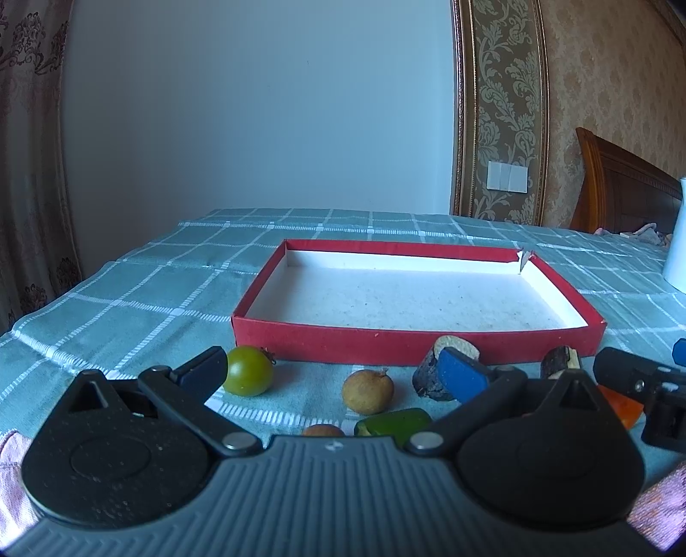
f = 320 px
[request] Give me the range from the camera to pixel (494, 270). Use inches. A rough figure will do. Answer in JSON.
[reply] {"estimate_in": 15}
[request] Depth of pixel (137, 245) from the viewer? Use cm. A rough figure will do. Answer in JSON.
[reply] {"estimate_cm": 87}
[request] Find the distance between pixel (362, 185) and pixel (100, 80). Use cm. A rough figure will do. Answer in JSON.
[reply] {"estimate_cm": 91}
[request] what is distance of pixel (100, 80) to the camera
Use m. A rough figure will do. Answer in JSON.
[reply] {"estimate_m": 0.65}
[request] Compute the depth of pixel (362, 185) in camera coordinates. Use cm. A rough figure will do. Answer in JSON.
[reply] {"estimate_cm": 91}
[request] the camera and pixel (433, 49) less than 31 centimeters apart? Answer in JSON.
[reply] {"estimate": false}
